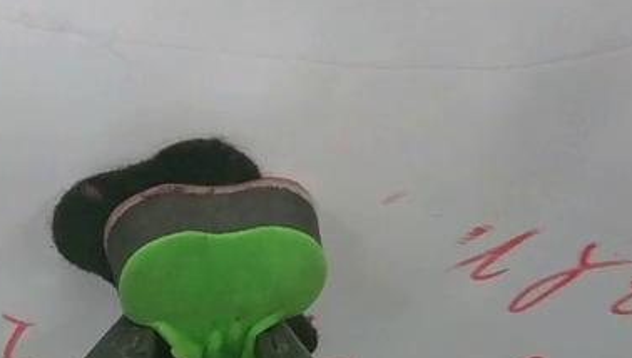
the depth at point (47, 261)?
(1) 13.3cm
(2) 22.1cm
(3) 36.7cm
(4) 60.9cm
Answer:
1
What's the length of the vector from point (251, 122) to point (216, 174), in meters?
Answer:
0.011m
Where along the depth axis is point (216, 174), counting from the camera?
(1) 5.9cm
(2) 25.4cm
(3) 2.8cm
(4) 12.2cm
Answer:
4
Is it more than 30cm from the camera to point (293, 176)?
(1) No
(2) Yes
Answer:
1
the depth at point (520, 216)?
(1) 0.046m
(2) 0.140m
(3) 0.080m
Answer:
2
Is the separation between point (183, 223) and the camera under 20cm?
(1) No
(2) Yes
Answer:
2
